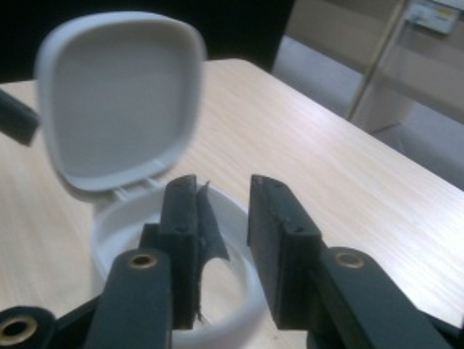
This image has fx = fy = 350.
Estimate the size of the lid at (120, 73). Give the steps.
Actual size ≈ 7.5 cm
Opposite edges: (116, 14), (128, 182)
Size in pixels = sqrt((128 - 116)^2 + (182 - 14)^2) = 168 px
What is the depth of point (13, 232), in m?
0.266
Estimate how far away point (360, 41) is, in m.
1.541
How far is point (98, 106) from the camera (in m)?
0.145
